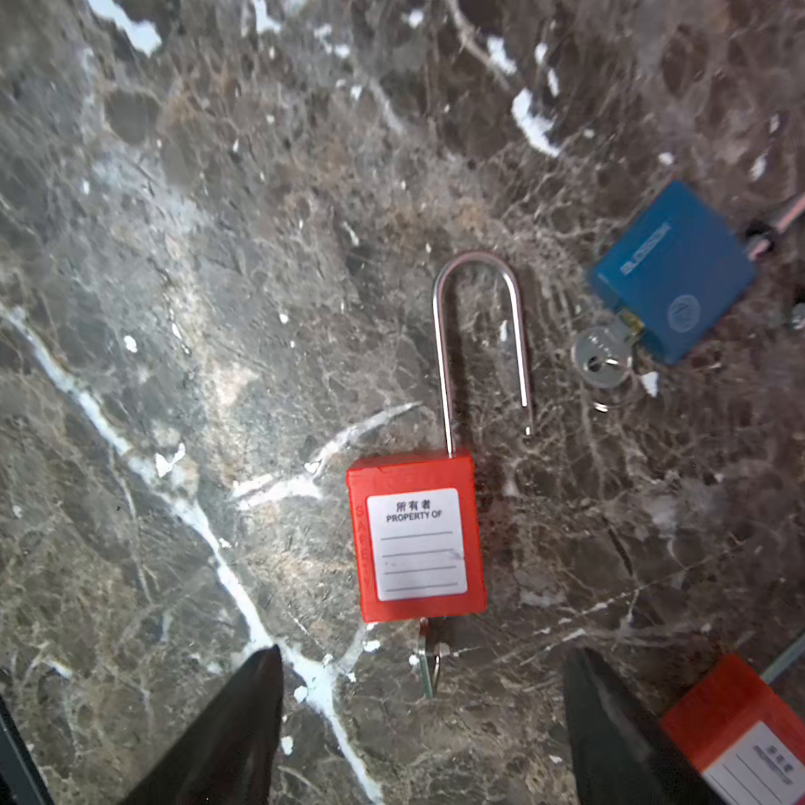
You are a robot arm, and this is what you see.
After a horizontal flip of this photo, the red padlock at 731,725 would be on which side of the gripper: left or right?
Left.
To move the red padlock at 731,725 farther from the frame's centre, would a right or left pan of the camera help?
Left.
